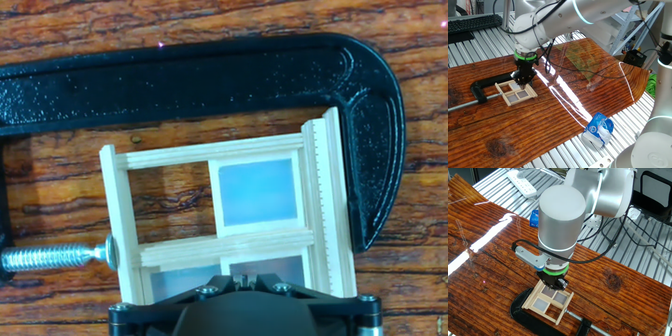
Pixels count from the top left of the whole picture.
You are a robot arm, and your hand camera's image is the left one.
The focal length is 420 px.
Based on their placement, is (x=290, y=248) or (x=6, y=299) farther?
(x=6, y=299)

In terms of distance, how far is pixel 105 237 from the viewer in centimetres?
28.9

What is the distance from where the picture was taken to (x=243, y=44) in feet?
0.867

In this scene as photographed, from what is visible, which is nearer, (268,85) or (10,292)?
(268,85)

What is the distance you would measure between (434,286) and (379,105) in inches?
5.18

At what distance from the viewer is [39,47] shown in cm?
28.3

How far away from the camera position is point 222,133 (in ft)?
0.926

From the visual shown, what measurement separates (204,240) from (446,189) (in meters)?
0.166

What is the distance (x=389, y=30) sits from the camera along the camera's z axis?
0.272 m

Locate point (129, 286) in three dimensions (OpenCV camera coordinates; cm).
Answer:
(-6.0, 7.5, 27.0)

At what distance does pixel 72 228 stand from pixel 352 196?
185 millimetres

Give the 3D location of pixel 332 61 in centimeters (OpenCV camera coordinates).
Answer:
(6.8, -6.7, 26.1)

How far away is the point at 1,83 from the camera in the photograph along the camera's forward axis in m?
0.273

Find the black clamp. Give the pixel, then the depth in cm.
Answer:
(170, 79), 26.7 cm

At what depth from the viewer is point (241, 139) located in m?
0.267

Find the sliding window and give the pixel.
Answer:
(225, 220)

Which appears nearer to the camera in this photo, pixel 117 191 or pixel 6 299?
pixel 117 191

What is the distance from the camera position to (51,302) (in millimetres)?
294
